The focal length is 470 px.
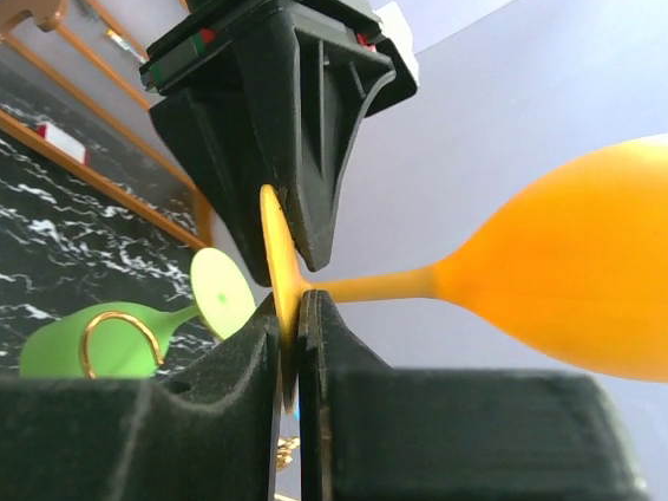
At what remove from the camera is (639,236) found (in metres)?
0.126

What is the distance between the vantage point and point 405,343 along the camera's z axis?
0.752m

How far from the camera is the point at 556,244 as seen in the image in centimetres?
13.5

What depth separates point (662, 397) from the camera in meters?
0.585

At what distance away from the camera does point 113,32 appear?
0.663 meters

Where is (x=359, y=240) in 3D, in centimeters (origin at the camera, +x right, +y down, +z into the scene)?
(4.5, -1.8, 84.2)

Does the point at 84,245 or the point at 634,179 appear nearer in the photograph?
the point at 634,179

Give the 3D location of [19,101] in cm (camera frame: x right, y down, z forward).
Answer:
(-45.3, -21.5, 64.7)

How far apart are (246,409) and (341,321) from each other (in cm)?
4.5

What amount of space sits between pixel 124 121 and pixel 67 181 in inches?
7.49

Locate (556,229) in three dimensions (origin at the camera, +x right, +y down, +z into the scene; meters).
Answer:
(0.065, -0.006, 0.137)

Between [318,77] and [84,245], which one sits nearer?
[318,77]

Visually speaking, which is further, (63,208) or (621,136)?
(621,136)

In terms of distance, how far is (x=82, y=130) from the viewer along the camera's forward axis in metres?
0.748

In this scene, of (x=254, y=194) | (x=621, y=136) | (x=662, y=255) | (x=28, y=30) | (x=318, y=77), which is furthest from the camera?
(x=621, y=136)

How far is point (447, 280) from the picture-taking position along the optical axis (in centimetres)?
14.9

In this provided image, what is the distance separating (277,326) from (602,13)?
933 mm

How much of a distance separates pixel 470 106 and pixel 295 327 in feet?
2.662

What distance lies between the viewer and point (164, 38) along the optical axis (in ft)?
0.522

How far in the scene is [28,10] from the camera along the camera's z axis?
565 millimetres

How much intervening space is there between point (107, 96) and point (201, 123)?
717 millimetres

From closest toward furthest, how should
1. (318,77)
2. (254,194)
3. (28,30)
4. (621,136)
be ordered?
1. (318,77)
2. (254,194)
3. (28,30)
4. (621,136)

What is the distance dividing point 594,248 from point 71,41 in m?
0.717
